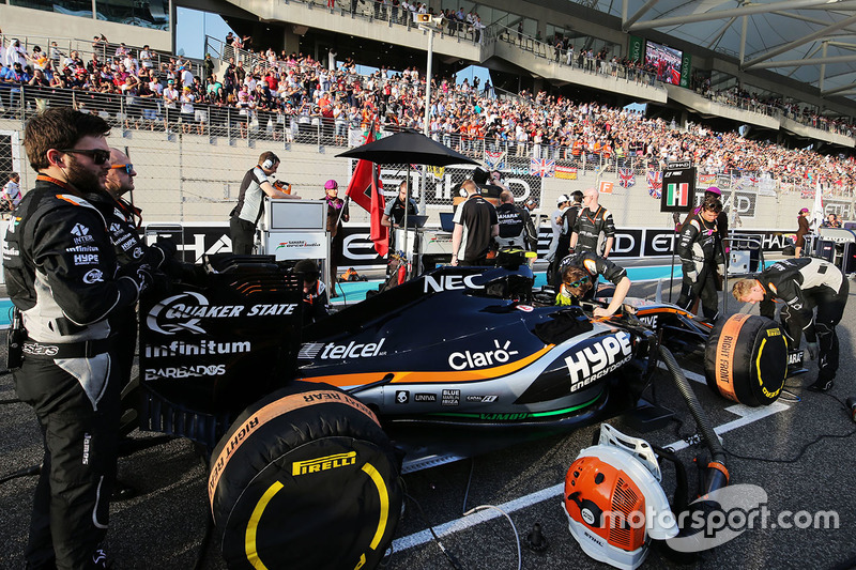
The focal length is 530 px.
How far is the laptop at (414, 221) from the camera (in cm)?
817.2
